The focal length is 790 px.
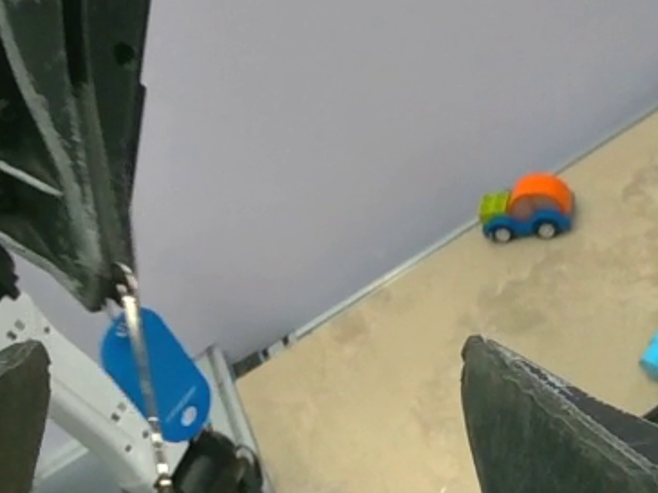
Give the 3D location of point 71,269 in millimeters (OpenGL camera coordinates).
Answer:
(-73, -7, -217)

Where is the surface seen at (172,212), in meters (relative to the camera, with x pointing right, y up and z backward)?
(-0.180, 0.039, -0.883)

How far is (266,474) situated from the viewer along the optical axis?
2.616ft

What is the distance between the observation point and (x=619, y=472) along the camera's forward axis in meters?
0.087

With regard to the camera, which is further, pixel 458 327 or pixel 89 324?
pixel 89 324

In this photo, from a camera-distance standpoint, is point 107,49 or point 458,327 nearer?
point 107,49

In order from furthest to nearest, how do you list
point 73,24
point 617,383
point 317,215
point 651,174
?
1. point 317,215
2. point 651,174
3. point 617,383
4. point 73,24

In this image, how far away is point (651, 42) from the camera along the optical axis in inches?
38.41

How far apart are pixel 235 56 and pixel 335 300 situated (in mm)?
340

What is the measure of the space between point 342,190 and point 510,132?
21.8 cm

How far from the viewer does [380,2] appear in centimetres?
84.8

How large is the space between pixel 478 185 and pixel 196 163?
35.3 centimetres

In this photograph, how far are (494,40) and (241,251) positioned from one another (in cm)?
37.8

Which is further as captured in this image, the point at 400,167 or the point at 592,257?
the point at 400,167

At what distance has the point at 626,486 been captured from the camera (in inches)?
3.35

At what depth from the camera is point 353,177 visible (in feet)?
3.067

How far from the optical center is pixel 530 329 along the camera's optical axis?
783mm

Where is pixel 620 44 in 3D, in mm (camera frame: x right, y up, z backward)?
(342, 239, -964)

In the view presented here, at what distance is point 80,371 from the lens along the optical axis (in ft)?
1.998

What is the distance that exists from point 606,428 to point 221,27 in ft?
2.503

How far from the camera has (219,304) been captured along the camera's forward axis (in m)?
0.956

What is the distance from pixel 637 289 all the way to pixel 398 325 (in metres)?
0.244

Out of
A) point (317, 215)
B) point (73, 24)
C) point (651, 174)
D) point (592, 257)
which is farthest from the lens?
point (317, 215)
